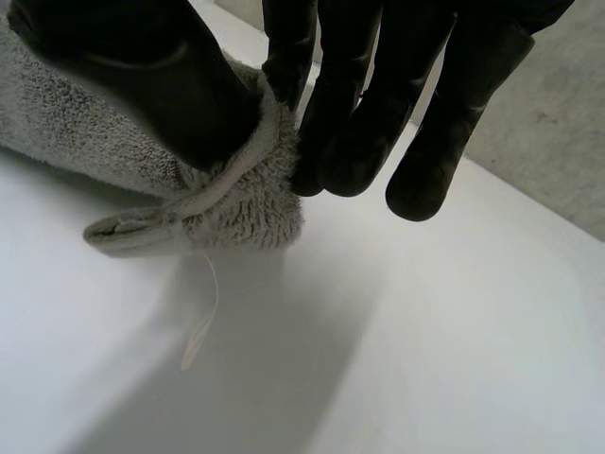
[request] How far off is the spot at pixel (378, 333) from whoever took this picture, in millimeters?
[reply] about 302 millimeters
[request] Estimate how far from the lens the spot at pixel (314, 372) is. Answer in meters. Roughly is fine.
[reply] about 0.25 meters
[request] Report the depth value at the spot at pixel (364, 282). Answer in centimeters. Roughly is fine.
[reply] about 34 centimeters
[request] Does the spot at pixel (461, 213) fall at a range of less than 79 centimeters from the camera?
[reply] yes
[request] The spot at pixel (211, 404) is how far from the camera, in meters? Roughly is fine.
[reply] about 0.21 meters
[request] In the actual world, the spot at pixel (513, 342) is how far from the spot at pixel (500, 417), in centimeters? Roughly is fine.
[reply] about 9 centimeters
